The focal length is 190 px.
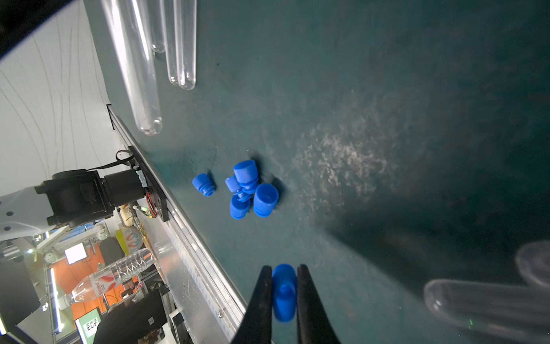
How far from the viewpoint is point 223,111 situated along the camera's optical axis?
0.508ft

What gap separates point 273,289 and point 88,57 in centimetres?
68.1

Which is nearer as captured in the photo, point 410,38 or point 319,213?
point 410,38

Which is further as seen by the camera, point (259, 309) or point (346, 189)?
point (346, 189)

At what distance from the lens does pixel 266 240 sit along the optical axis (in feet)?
0.529

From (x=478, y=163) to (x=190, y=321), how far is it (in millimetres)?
669

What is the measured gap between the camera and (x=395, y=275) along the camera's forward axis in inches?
3.61

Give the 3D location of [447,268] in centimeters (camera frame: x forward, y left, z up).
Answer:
(7.6, -6.5, -3.7)

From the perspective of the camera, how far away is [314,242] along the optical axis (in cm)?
12.3

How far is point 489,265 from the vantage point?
0.220ft

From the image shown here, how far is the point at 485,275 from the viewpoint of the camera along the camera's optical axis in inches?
2.70

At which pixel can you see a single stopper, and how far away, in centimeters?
[284,293], 8.3 centimeters

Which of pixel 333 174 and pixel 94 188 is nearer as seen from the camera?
pixel 333 174

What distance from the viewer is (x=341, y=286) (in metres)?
0.117

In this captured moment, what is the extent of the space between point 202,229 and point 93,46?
53.8cm

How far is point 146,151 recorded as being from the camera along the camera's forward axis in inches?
14.87

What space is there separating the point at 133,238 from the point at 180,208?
60.4 centimetres

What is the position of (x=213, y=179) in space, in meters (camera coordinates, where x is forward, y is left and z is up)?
(0.200, 0.070, -0.011)
